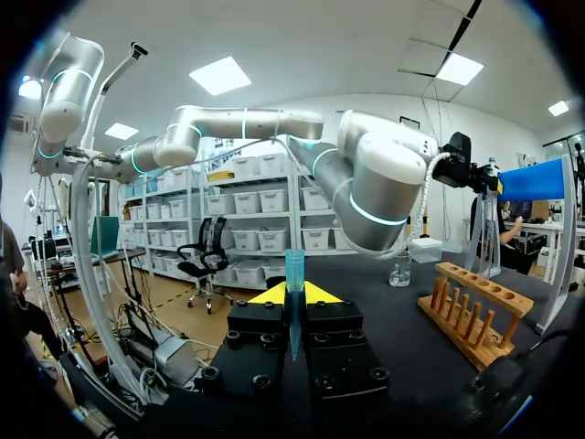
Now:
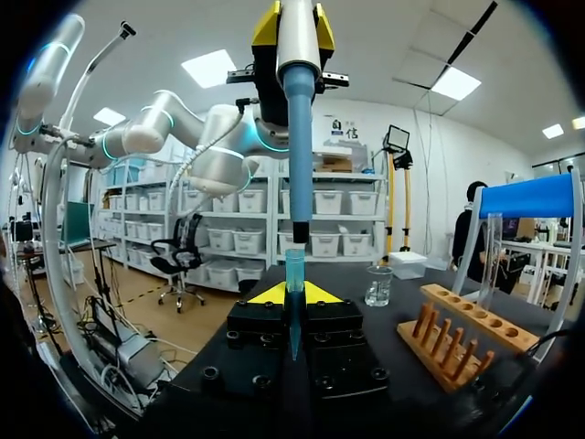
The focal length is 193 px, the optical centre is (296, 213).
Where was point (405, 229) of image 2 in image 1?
[423, 217]
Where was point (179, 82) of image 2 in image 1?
[189, 92]
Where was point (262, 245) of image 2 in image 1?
[287, 242]
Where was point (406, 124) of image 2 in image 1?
[416, 114]
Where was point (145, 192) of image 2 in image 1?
[166, 200]
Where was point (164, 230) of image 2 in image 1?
[188, 236]
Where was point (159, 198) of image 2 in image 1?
[181, 206]
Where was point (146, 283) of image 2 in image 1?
[174, 288]
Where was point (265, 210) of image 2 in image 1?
[287, 209]
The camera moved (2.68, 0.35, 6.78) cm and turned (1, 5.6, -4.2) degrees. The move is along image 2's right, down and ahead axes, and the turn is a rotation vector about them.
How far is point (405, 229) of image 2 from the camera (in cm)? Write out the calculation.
In image 1: (423, 217)
Lens distortion: too large to triangulate
Depth ≈ 183.2 cm
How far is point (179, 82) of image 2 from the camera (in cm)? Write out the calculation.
In image 1: (189, 92)
Lens distortion: too large to triangulate
Depth ≈ 178.2 cm
